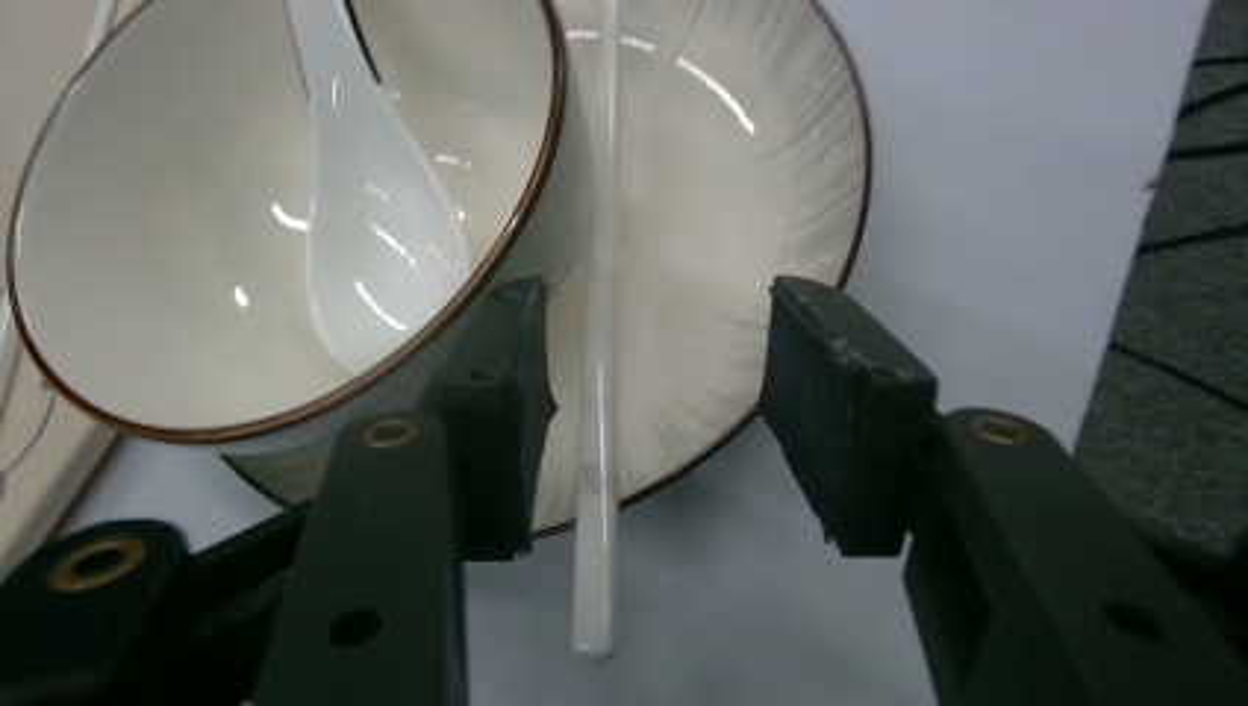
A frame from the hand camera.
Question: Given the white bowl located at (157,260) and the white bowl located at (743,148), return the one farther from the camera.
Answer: The white bowl located at (743,148).

